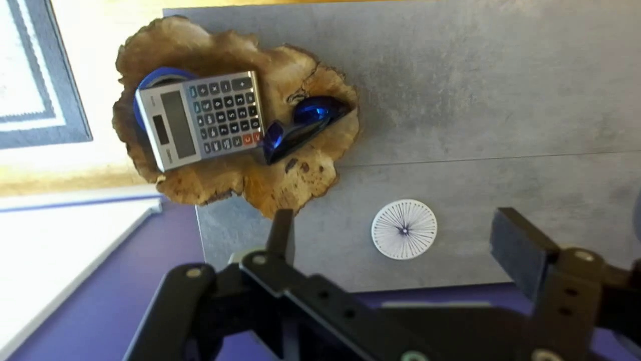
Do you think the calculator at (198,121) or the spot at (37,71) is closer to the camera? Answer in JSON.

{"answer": "calculator at (198,121)"}

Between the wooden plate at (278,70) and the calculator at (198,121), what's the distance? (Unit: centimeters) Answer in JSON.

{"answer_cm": 12.1}

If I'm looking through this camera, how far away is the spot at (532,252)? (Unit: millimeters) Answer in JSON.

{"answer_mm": 129}

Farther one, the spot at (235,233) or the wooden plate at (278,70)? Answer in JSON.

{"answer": "spot at (235,233)"}

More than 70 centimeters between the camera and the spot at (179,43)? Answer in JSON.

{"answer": false}

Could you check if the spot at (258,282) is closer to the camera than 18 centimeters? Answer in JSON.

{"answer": true}

